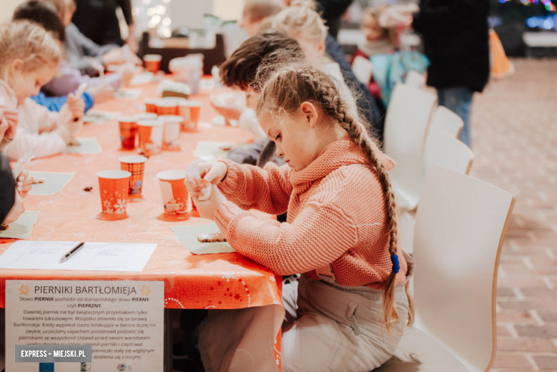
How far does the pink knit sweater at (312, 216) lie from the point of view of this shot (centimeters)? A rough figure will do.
149 centimeters
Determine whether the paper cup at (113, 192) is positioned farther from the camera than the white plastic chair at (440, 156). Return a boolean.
False
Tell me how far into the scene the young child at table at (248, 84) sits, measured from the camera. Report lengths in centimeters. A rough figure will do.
194 centimeters
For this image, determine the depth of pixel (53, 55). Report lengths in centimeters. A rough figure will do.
211 centimeters
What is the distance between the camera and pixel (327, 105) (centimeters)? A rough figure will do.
157 centimeters
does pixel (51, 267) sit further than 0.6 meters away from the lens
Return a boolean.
True
